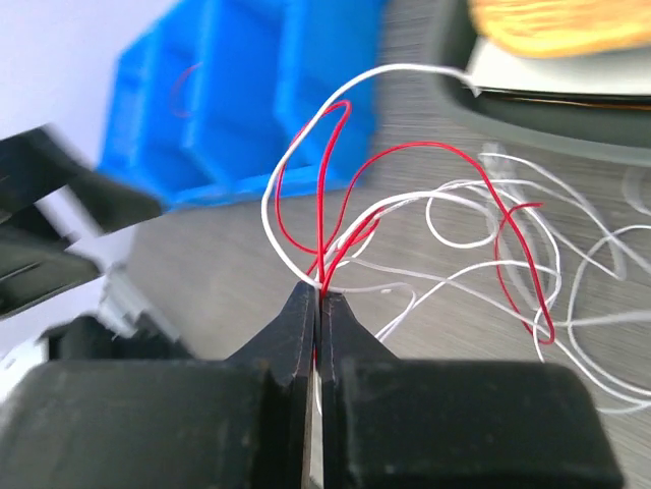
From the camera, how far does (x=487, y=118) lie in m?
0.234

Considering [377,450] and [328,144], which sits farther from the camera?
[328,144]

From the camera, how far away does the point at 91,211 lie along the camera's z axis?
0.340 m

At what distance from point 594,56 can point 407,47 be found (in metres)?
0.176

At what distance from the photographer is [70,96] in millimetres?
688

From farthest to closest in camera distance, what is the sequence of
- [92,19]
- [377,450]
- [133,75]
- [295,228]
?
[92,19], [133,75], [295,228], [377,450]

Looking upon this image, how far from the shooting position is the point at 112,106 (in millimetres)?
613

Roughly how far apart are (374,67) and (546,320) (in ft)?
0.890

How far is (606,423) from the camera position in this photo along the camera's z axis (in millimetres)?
224

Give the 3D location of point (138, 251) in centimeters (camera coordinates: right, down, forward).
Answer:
(-34.4, 1.3, 72.4)

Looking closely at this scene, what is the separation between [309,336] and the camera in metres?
0.091

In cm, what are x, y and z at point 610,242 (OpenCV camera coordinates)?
(16.9, -0.1, 23.5)

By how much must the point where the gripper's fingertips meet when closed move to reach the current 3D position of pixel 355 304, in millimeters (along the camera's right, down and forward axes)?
(29, 36, 213)

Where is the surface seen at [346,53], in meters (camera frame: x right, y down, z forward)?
(0.017, -0.168, 0.349)

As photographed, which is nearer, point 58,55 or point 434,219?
point 434,219

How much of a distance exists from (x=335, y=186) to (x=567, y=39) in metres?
0.205

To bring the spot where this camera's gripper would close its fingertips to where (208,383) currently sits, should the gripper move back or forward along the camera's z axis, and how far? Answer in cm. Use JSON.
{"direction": "back", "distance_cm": 11.6}

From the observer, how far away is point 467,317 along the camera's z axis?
0.948 ft

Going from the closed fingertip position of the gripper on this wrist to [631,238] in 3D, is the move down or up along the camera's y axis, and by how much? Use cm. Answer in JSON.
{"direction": "up", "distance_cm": 2.1}

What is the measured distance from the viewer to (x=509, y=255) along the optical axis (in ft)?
0.902

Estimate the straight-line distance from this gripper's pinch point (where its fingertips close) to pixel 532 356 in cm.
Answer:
18.1

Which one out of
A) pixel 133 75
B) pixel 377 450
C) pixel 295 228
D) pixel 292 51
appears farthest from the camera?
pixel 133 75

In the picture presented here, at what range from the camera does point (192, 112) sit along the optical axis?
0.395 m

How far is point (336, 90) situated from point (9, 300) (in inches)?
11.16

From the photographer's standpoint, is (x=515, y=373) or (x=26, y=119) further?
(x=26, y=119)

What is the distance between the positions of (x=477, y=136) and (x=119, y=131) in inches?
21.62

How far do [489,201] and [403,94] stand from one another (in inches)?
5.31
